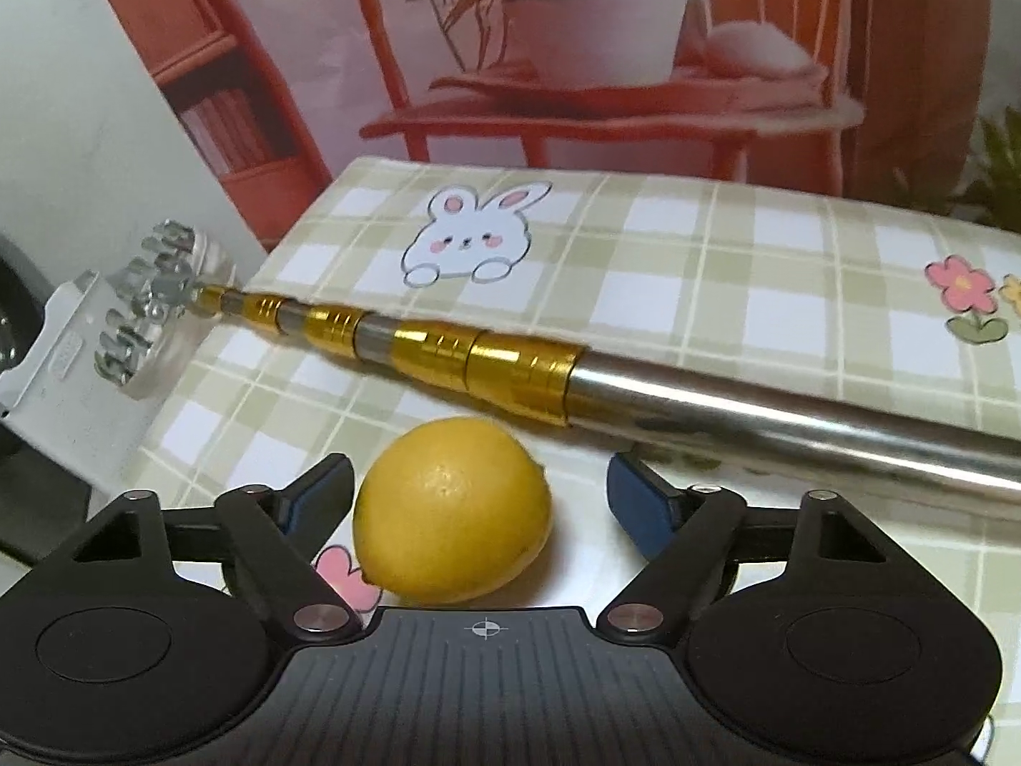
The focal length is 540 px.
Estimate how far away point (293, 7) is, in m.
0.409
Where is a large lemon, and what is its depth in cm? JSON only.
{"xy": [454, 506], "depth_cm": 14.2}
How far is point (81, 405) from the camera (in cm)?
78.0
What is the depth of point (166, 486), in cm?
23.7
